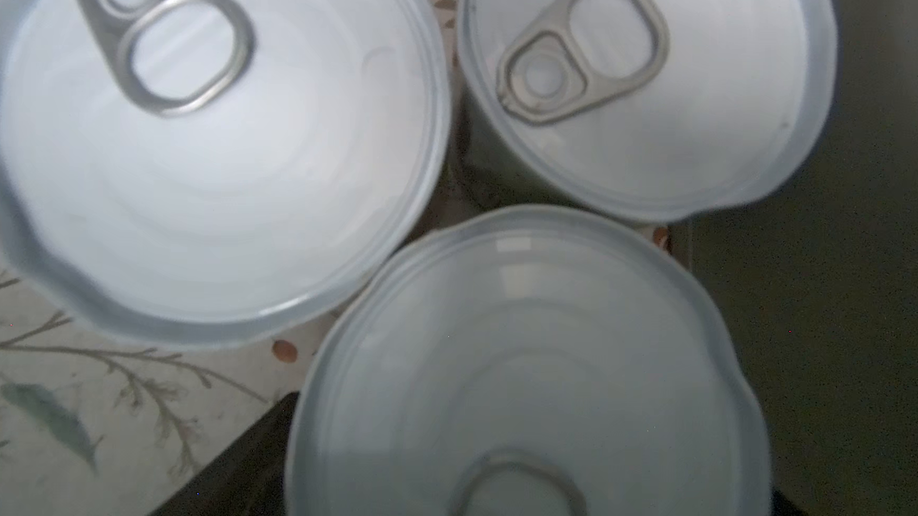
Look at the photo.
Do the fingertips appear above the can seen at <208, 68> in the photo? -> No.
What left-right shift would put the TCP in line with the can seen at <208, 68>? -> I'd say 44 mm left.
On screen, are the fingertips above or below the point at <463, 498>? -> In the camera image, the fingertips are above the point at <463, 498>.
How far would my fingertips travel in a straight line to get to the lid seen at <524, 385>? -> Approximately 46 mm.
